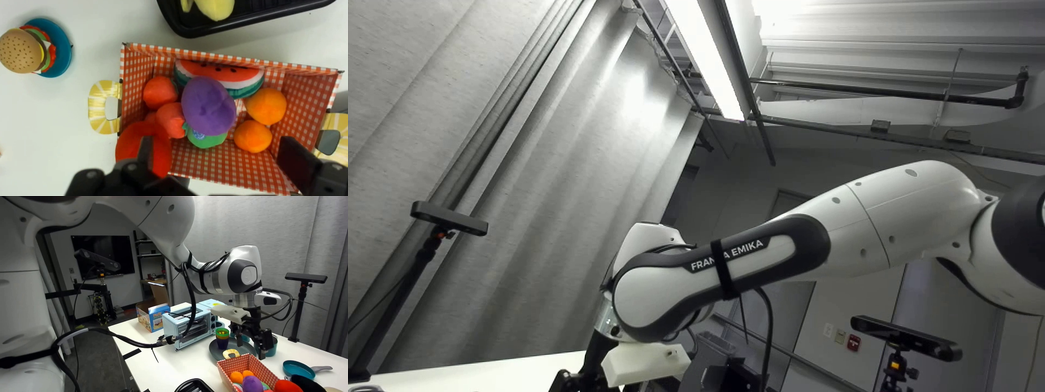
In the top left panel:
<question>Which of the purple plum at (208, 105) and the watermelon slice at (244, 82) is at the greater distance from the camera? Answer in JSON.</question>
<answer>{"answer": "watermelon slice"}</answer>
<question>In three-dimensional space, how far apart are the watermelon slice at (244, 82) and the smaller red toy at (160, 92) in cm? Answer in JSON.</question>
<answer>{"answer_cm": 12.1}</answer>
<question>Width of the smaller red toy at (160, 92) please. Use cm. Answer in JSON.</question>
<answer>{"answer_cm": 5.0}</answer>
